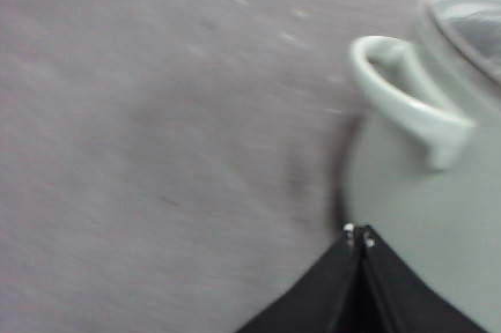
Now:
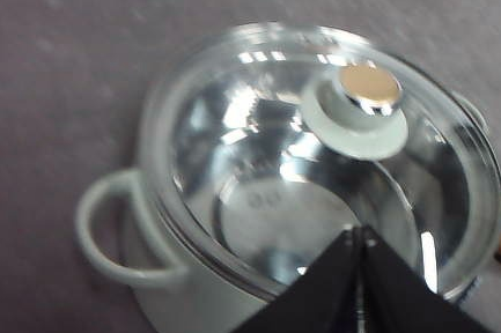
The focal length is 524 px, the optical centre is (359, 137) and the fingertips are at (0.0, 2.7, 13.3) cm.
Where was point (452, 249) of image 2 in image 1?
out of view
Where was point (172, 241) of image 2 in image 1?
[460, 86]
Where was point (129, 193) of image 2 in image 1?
[399, 59]
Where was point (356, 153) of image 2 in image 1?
out of view
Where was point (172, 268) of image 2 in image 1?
[454, 119]
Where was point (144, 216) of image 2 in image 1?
[417, 75]
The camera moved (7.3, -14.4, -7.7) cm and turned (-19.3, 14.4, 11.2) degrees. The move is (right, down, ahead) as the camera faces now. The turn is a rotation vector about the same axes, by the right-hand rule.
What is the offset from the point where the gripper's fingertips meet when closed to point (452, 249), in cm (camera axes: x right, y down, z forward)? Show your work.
Match in image 1: out of view, so can't triangulate
Depth ≈ 34.3 cm
Right of the camera = (x - centre x) · depth / focal length = (452 - 359) · 34.3 / 524 = 6.1 cm
Down from the camera = (y - centre y) · depth / focal length = (249 - 137) · 34.3 / 524 = 7.3 cm
From the fingertips = (right, down, depth) - fingertips = (6.1, 7.3, 34.3) - (0.0, 2.7, 13.3) = (6.1, 4.6, 21.0) cm
Between the fingers? no
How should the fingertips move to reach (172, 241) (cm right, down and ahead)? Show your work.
Match in image 1: (460, 86)
Lens distortion: small
With the camera's turn undone = (460, 86) rotated by (19.3, -14.4, -11.2) degrees = (299, -111)
Shift in y = -111 - 241 = -352 px
Pixels from centre = -111 - 137 = -248 px
Depth = (focal length · move down - pixels from centre · move ahead) / shift = (524 · (-14.4) - (-248) · (-7.7)) / (-352) = (-7545.6 - 1909.6) / (-352) = -9455.2 / (-352) = 26.9 cm
Right of the camera = (x - centre x) · depth / focal length = (172 - 359) · 26.9 / 524 = -9.6 cm
Down from the camera = (y - centre y) · depth / focal length = (241 - 137) · 26.9 / 524 = 5.3 cm
From the fingertips = (right, down, depth) - fingertips = (-9.6, 5.3, 26.9) - (0.0, 2.7, 13.3) = (-9.6, 2.6, 13.6) cm
Between the fingers? no
